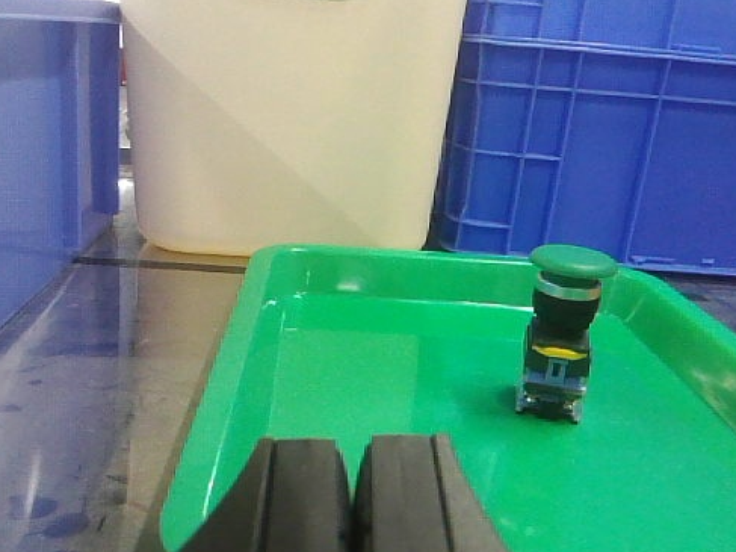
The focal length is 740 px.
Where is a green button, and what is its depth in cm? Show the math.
Pixel: (572, 262)
Edge pixels: (529, 257), (615, 265)
Apparent size = sqrt((615 - 529)**2 + (265 - 257)**2) = 86 px
True size ~ 3.7 cm
Distance = focal length * true size / apparent size = 740 * 3.7 / 86 = 31.8 cm
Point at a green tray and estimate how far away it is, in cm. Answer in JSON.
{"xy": [689, 508], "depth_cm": 28.7}
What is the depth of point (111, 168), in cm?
54.9
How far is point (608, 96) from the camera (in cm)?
53.9
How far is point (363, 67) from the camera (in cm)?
49.6
